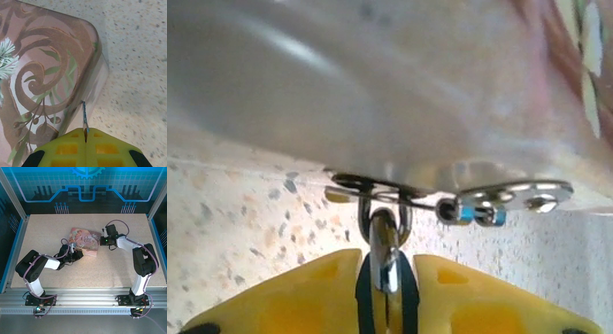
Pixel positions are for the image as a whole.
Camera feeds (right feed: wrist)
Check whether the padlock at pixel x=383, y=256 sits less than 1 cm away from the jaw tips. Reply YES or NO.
NO
